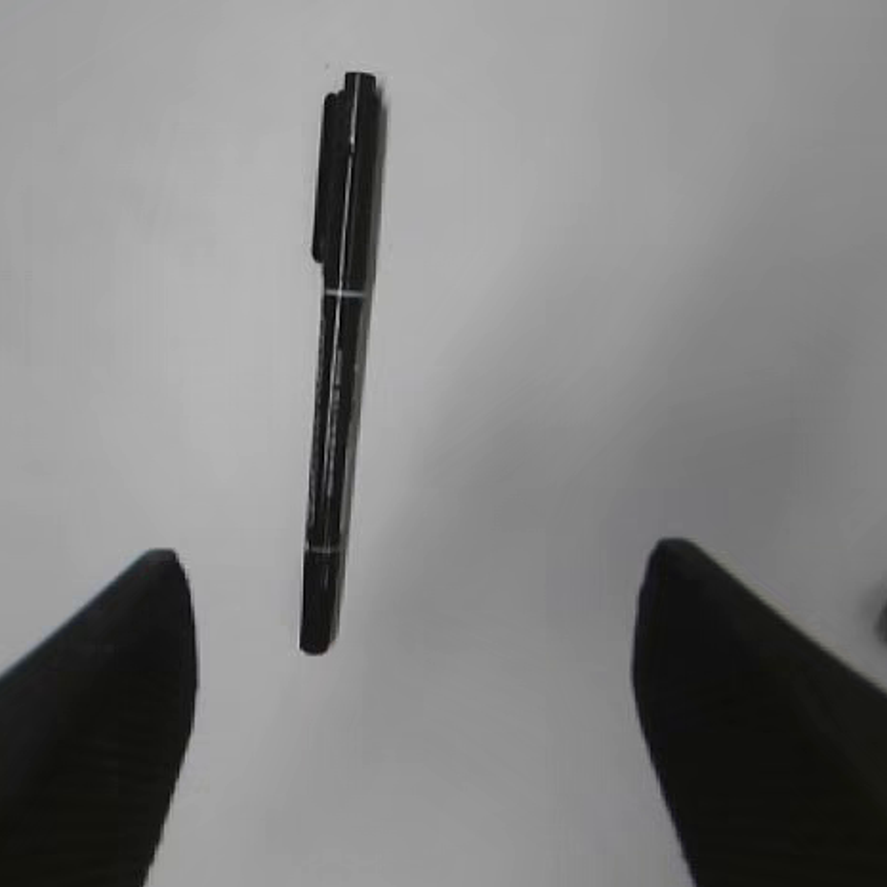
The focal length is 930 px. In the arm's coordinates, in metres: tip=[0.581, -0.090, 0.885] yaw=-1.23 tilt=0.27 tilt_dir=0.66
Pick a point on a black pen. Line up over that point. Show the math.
Black pen: at (353, 109)
Where the gripper would land: (448, 449)
Error right in the picture ~ -0.021 m
Error up in the picture ~ 0.079 m
Picture right, in the arm's axes = (cos(yaw), sin(yaw)) = (cos(-1.23), sin(-1.23)) = (0.334, -0.942)
Picture up, in the arm's axes = (-sin(yaw), cos(yaw)) = (0.942, 0.334)
Move = error right * picture right + error up * picture up = -0.021 * (0.334, -0.942) + 0.079 * (0.942, 0.334) = (0.067, 0.046) m
New position = tip + move = (0.581, -0.090) + (0.067, 0.046) = (0.648, -0.044) m
Length of the move = sqrt(0.067**2 + 0.046**2) = 0.081 m
Already lined up (within 0.02 m)? 0.081 >= 0.02, so no
